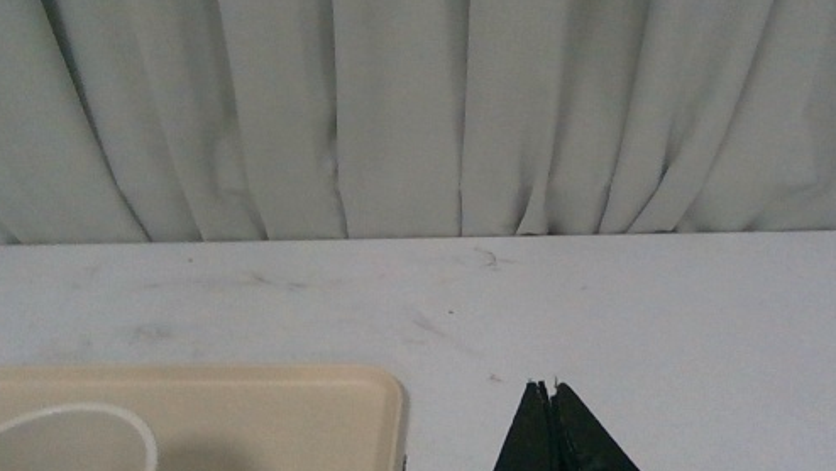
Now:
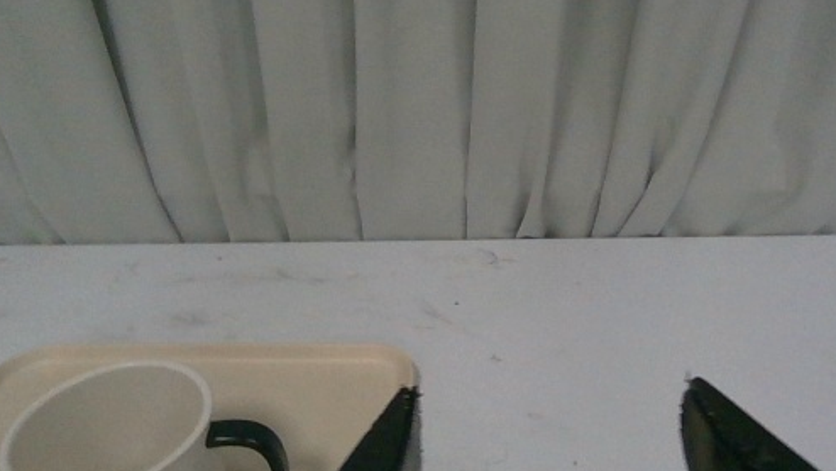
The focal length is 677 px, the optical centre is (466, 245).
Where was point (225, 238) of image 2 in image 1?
[197, 236]
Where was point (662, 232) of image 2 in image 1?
[677, 228]
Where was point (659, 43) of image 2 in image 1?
[679, 20]
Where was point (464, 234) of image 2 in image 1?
[459, 231]
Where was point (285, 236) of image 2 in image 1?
[262, 233]
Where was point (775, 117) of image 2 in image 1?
[806, 103]
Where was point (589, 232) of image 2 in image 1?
[597, 229]
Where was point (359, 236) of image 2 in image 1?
[344, 233]
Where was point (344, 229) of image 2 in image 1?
[327, 226]
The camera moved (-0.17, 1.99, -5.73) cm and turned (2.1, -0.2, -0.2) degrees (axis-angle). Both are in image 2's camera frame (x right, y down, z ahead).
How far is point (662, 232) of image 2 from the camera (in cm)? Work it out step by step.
In image 1: (677, 228)
Lens distortion: small
Corrected for the turn = (677, 228) rotated by (-2.1, 0.2, 0.2) degrees = (680, 254)
Parallax in y = 254 - 232 = 22 px
Pixels from centre = 254 - 245 = 9 px
Depth = (focal length * move down - pixels from centre * move ahead) / parallax = (677 * 1.99 - 9 * (-5.73)) / 22 = (1347.23 - (-51.57)) / 22 = 1398.8 / 22 = 63.6 cm
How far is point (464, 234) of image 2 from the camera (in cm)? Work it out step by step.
In image 1: (459, 231)
Lens distortion: small
Corrected for the turn = (459, 231) rotated by (-2.1, 0.2, 0.2) degrees = (461, 256)
Parallax in y = 256 - 234 = 22 px
Pixels from centre = 256 - 245 = 11 px
Depth = (focal length * move down - pixels from centre * move ahead) / parallax = (677 * 1.99 - 11 * (-5.73)) / 22 = (1347.23 - (-63.03)) / 22 = 1410.26 / 22 = 64.1 cm
